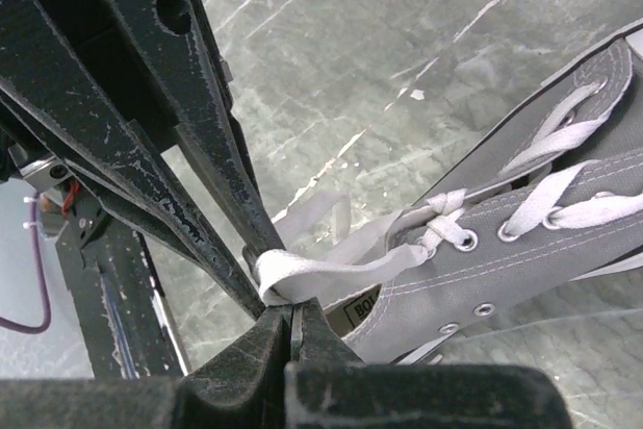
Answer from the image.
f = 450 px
Q1. Once the image is turned upside down by a half-turn rotation, is the shoe on the right or left of the knot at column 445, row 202? Return JSON.
A1. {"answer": "left"}

Q2. Panning a tight window horizontally from the knot toward the shoe: is that a pan to the left or right? Return JSON.
A2. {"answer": "right"}

